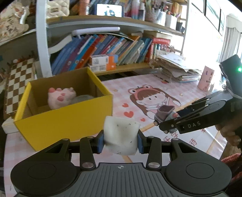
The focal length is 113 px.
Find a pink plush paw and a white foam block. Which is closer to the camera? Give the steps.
Pink plush paw: pixel (60, 96), depth ≈ 31.0 cm
White foam block: pixel (121, 136), depth ≈ 13.3 cm
Comparison: 13.3 < 31.0
Closer: white foam block
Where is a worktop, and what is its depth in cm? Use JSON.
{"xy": [174, 85], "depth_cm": 60.5}
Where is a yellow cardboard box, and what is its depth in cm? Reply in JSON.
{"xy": [65, 121], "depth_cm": 22.6}
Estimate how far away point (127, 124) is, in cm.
14.4
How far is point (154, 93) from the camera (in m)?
0.505
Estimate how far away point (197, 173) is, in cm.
4.3
